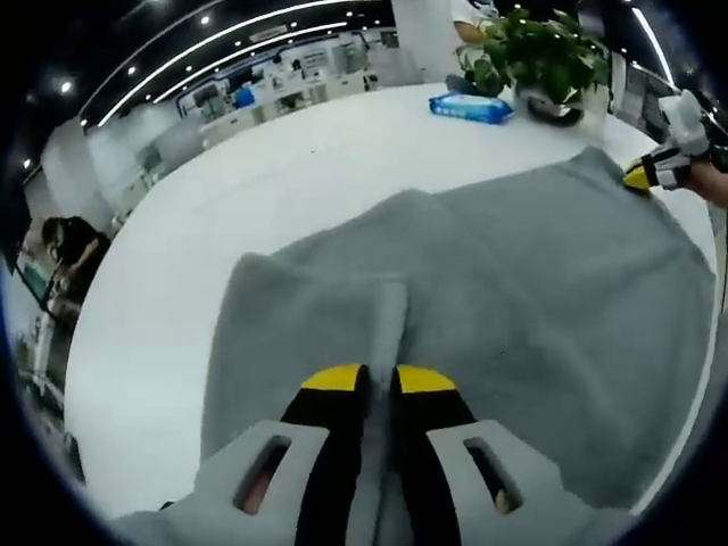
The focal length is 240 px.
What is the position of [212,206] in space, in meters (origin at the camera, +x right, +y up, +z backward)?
(-0.263, 0.095, -0.322)

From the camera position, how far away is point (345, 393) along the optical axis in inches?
3.29

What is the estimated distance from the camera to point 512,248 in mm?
163

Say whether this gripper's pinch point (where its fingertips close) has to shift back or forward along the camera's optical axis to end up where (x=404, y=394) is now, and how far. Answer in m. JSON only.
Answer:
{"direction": "back", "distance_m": 0.041}

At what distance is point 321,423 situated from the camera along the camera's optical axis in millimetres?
64

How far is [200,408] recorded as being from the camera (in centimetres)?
11.7

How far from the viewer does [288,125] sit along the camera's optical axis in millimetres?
599

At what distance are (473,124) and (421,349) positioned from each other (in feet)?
1.433

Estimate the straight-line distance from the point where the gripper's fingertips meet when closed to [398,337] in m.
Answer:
0.020

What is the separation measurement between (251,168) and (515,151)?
0.453 metres

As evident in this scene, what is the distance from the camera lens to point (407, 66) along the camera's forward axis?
1.657 metres

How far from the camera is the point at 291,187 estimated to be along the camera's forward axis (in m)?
0.295

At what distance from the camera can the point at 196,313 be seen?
177mm

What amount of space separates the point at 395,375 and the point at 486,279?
3.46 inches

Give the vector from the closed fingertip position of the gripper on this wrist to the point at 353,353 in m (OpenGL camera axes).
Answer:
(-0.009, 0.002, -0.002)

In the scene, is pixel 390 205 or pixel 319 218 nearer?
pixel 390 205

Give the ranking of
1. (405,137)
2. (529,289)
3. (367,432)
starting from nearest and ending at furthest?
1. (367,432)
2. (529,289)
3. (405,137)

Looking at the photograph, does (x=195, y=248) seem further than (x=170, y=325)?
Yes

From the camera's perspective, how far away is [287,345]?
0.136 m

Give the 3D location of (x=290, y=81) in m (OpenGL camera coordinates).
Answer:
(-1.044, 2.309, -2.266)

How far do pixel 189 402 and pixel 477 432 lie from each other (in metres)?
0.191

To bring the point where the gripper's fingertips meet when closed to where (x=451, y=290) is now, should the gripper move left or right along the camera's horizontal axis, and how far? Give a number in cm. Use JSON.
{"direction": "right", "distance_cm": 5.1}

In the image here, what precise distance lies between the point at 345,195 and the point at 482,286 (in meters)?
0.175

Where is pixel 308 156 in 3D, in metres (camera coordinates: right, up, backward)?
(-0.108, 0.180, -0.365)

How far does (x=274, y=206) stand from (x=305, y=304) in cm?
16.8

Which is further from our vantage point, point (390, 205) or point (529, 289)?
point (390, 205)

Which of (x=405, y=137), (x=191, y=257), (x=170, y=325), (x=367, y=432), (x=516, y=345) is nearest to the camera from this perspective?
(x=367, y=432)
